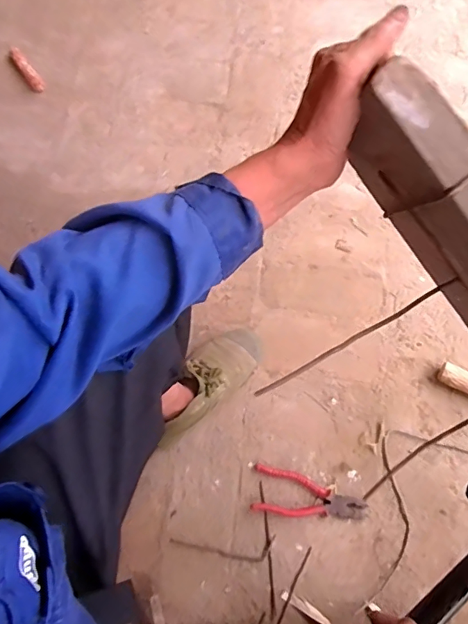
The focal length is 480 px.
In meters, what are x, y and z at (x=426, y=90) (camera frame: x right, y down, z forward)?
(0.128, -0.148, 0.321)

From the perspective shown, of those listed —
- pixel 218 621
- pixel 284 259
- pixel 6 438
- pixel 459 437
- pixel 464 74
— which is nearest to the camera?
pixel 6 438

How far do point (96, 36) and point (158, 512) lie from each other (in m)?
1.047

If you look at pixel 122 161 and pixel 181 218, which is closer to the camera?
pixel 181 218

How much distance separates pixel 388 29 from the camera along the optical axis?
1.123ft

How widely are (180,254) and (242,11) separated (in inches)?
40.58

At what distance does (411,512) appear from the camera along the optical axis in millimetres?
805

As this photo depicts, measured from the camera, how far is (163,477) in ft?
2.693

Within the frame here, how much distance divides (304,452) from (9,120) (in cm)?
94.8

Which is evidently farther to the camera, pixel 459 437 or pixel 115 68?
pixel 115 68

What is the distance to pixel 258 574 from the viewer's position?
30.10 inches

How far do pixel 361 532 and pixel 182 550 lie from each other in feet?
0.956

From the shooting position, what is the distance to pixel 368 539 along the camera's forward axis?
2.558 ft

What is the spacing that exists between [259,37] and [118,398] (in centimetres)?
98.1

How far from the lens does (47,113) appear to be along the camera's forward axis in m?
1.086

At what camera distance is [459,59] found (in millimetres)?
1092

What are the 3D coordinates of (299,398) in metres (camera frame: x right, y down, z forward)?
(0.119, 0.158, 0.875)

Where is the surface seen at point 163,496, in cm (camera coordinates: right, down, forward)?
(-11.9, 31.1, 81.1)

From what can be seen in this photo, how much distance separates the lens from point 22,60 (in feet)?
3.525

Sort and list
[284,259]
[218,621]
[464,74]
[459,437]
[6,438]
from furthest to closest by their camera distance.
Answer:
[464,74] → [284,259] → [459,437] → [218,621] → [6,438]

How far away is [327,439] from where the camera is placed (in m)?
0.834

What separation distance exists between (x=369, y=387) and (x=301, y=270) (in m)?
0.257

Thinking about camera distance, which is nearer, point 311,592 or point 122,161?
point 311,592
